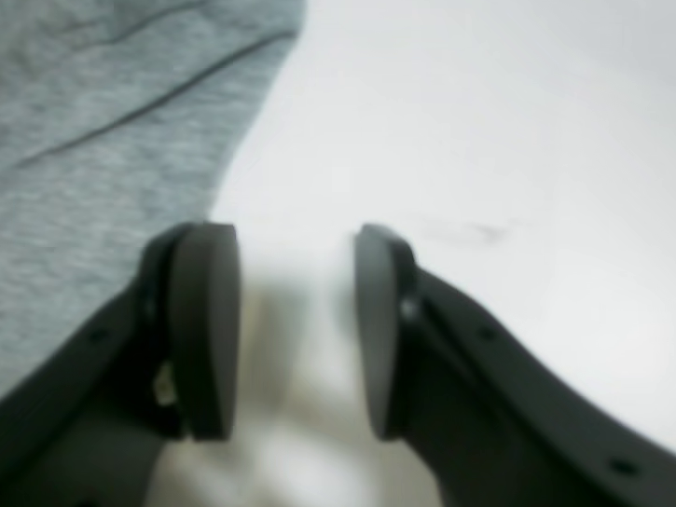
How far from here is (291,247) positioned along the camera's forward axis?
12.6 centimetres

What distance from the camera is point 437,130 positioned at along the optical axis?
0.123 metres

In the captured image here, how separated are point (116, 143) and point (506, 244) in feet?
0.347

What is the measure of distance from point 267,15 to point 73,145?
66 mm

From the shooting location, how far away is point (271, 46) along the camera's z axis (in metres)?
0.134

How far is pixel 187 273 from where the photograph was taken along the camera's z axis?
0.084 meters

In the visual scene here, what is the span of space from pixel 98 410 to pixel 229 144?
82mm

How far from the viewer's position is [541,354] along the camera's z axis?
0.363ft

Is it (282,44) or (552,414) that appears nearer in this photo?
(552,414)

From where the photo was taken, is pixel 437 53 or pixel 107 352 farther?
pixel 437 53

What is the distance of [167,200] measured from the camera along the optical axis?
0.134 m

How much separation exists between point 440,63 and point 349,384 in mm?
78

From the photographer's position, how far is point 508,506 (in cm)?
6.5

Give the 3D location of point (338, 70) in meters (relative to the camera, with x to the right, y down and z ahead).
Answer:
(0.000, -0.045, 0.130)

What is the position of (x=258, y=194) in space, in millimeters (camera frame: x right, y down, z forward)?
(-20, -15, 129)

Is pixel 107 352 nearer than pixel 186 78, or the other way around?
pixel 107 352

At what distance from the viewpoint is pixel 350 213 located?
124mm

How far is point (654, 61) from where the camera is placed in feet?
0.379

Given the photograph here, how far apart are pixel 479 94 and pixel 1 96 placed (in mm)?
138

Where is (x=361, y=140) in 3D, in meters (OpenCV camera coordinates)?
(0.005, -0.027, 0.126)
